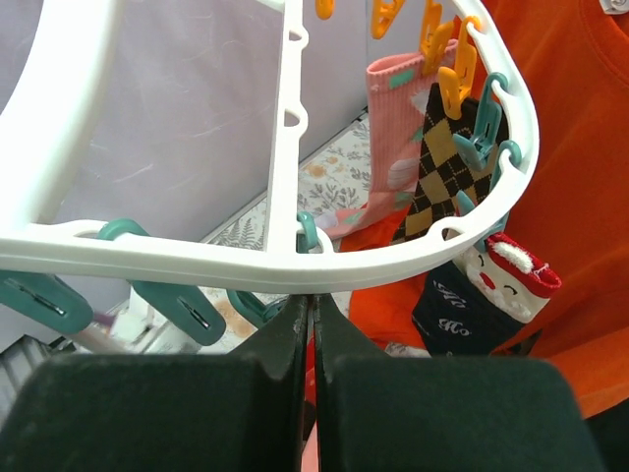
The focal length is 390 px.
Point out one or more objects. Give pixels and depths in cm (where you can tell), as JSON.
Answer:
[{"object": "teal clip", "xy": [307, 231], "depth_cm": 13.0}, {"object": "white hanger", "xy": [246, 261]}]

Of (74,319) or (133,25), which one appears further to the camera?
(133,25)

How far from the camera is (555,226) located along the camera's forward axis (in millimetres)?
323

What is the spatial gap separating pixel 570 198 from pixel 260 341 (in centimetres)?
30.7

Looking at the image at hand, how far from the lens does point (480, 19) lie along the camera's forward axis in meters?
0.221

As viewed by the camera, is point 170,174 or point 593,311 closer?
point 593,311

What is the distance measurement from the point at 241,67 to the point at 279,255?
1.687ft

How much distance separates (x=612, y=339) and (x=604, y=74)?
179mm

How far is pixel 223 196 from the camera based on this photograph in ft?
2.200

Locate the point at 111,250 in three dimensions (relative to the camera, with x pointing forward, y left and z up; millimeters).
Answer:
(104, 55, -3)

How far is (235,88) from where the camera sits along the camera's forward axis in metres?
0.567

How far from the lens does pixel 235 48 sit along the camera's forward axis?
1.742 feet

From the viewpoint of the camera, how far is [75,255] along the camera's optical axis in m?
0.104

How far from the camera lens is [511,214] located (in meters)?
0.384

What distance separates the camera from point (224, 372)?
0.034 m

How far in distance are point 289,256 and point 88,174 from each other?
0.481 meters

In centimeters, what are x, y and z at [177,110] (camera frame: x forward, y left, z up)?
(52.8, 18.9, 17.8)

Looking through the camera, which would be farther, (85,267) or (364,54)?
(364,54)
